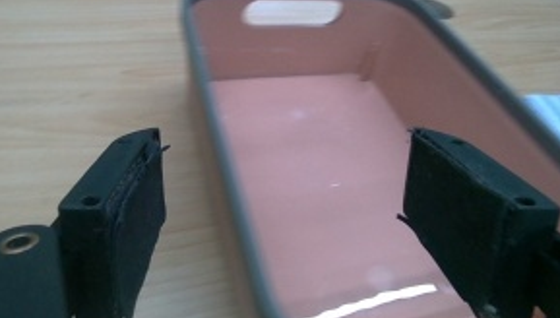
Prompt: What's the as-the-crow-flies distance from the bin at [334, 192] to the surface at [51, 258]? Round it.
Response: 26 centimeters

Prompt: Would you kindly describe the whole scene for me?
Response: Two dark gripper fingers, spread apart, reach in from the left and right sides of a slightly blurry view. Between and beyond them is an open pinkish-brown container with a dark rim and a cut-out handle hole at its far end, and no objects can be seen inside the visible part. It rests on a light wood-grain surface, with a small part of something pale blue and white at the right edge.

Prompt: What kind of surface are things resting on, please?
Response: They appear to be resting on a light-coloured surface with a wood grain.

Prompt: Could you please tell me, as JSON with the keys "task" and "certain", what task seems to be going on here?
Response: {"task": "possibly moving the gripper toward or over an open container, either to handle it or to place something in it", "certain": false}

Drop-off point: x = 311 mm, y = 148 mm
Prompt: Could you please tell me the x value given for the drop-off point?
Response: 311 mm

